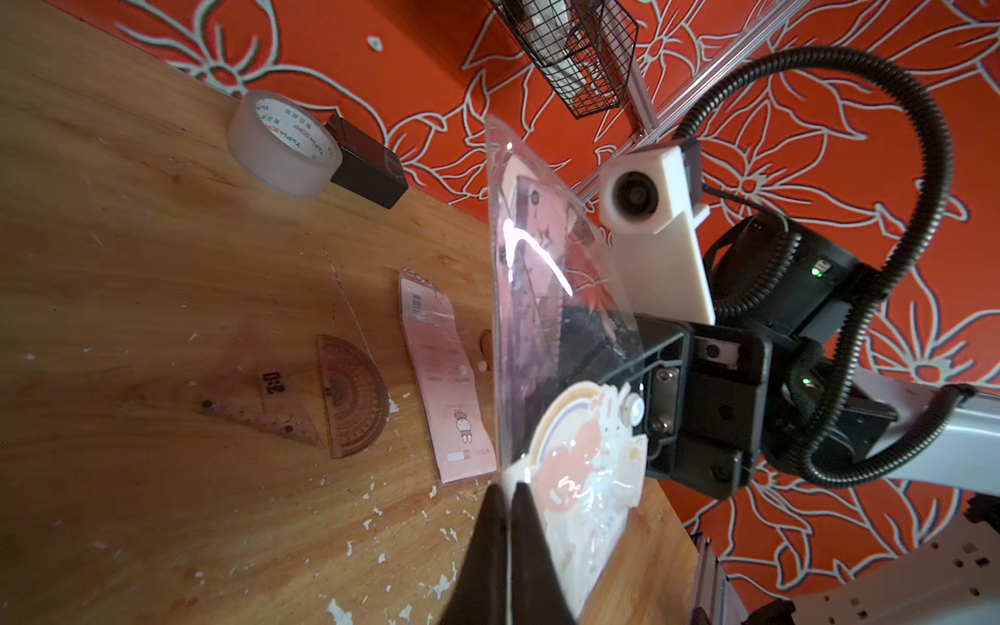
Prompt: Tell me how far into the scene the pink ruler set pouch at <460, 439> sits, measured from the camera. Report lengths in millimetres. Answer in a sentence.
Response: The range from the camera to the pink ruler set pouch at <460, 439> is 346mm.

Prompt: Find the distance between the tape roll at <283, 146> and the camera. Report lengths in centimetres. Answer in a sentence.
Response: In camera coordinates, the tape roll at <283, 146> has a depth of 33.9cm.

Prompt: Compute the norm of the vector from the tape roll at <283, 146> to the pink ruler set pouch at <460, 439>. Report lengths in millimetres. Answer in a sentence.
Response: A straight line from the tape roll at <283, 146> to the pink ruler set pouch at <460, 439> would be 318mm long.

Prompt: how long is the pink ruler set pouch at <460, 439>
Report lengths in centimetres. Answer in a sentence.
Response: The overall length of the pink ruler set pouch at <460, 439> works out to 22.2cm.

